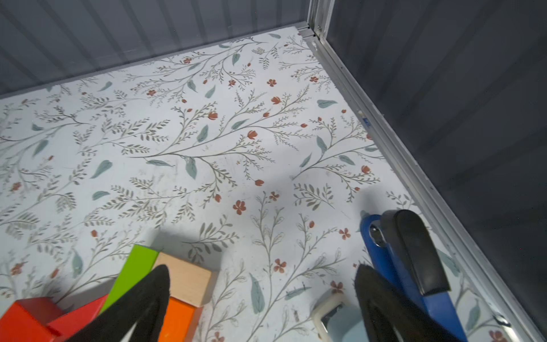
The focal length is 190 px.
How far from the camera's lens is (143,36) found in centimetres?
37.7

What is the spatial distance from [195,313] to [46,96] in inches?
17.35

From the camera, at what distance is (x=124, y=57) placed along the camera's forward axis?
396mm

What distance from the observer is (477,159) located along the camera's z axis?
225mm

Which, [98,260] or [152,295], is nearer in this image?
[152,295]

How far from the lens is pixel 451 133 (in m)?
0.24

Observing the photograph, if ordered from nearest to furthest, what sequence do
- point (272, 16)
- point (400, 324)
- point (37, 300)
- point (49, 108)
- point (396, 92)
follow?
point (400, 324), point (37, 300), point (396, 92), point (49, 108), point (272, 16)

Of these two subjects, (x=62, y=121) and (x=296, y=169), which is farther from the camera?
(x=62, y=121)

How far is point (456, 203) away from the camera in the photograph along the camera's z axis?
0.857 feet

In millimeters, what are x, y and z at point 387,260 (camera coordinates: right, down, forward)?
(131, 92, 204)

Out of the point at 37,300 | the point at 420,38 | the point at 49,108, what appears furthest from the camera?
the point at 49,108

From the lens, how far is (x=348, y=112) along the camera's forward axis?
0.30m

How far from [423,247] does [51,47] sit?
0.62 m

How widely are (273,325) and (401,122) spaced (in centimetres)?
32.8

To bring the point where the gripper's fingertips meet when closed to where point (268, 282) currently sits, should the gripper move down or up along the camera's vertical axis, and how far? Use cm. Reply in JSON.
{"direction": "down", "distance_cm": 6.5}

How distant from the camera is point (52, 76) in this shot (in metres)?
0.38

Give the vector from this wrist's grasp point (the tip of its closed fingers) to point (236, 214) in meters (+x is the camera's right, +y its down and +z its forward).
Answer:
(-0.037, 0.004, 0.145)

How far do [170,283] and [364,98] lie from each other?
15.39 inches

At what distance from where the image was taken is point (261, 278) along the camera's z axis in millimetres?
209

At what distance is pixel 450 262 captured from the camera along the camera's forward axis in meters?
0.21

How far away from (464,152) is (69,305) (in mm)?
483

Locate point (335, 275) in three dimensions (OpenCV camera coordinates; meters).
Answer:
(0.076, 0.109, 0.208)

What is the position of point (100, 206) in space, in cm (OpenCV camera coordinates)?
(-21.5, 4.7, 25.1)

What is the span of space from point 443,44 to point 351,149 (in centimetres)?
15.2

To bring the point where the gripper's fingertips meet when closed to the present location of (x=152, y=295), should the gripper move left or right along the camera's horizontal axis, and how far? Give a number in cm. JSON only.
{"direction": "left", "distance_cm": 4.3}

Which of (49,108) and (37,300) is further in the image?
(49,108)

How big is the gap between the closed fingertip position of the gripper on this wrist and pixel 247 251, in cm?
13.4
